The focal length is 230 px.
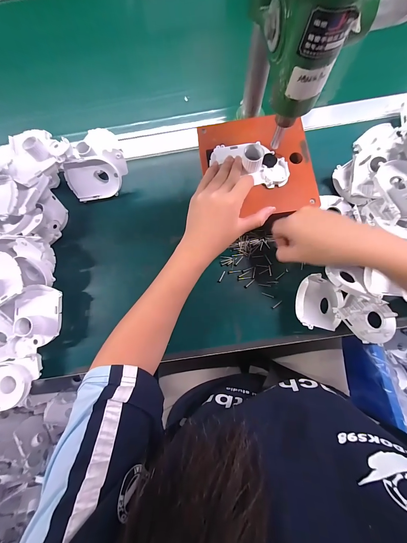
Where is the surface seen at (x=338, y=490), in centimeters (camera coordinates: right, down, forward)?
(10.1, 16.5, 17.5)

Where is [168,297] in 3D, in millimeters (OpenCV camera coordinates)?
(-45, 33, 300)

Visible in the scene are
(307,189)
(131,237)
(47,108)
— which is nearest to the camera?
(307,189)

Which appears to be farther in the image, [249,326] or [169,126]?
[169,126]

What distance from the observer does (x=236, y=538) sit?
155mm

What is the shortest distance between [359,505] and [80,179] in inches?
19.28

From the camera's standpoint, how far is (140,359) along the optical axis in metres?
0.293

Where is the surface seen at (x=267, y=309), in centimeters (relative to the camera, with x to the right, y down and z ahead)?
(9.7, 5.8, 35.4)

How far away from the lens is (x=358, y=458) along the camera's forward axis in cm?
18.5

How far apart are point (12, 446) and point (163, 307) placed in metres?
0.571

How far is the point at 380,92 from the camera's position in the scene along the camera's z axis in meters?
0.830

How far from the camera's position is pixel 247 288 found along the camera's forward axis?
0.362 m

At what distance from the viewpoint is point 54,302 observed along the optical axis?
339 millimetres

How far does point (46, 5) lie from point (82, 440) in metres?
2.002

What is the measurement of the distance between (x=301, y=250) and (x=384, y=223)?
14.6 cm

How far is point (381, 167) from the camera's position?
331mm

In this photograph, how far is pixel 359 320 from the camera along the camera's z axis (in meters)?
0.328

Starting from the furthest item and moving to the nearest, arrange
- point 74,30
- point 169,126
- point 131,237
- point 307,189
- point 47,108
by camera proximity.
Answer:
point 47,108
point 74,30
point 169,126
point 131,237
point 307,189

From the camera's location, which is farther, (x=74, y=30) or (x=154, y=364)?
(x=74, y=30)

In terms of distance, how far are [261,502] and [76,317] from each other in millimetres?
332

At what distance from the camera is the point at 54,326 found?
1.103ft

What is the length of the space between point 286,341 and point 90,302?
0.312m

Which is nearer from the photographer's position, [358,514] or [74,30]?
[358,514]
